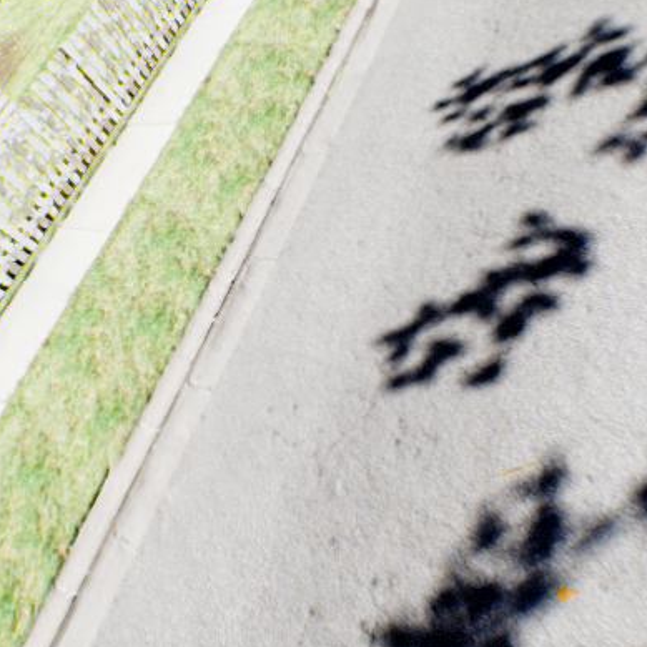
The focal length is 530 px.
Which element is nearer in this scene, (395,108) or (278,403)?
(278,403)

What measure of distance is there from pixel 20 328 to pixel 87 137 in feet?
9.76

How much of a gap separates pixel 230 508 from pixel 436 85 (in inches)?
166

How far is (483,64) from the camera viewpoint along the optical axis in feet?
16.5

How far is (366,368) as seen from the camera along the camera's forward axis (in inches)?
160

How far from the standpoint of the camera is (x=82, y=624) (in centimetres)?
401

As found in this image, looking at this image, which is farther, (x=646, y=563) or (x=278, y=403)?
(x=278, y=403)

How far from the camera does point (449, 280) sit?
4113mm

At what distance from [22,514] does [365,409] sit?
3247 mm

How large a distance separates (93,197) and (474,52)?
4.83 metres

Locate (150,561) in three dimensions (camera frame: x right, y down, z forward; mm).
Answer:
(-1324, 1783, 4023)

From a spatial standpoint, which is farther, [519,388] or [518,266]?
[518,266]

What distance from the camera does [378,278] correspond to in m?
4.38

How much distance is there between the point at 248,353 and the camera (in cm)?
456

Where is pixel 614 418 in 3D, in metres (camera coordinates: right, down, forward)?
(1.60, 0.51, 3.30)

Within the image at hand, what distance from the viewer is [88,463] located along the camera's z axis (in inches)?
179

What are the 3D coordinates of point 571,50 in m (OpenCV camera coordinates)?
(2.06, -2.32, 4.66)

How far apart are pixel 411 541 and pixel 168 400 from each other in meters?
2.30

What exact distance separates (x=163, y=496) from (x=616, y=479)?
10.1ft

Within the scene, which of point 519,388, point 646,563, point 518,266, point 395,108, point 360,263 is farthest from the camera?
point 395,108

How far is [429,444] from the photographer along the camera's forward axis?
11.9 ft

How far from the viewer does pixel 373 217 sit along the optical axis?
4696 mm

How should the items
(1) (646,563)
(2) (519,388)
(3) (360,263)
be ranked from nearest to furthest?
(1) (646,563)
(2) (519,388)
(3) (360,263)
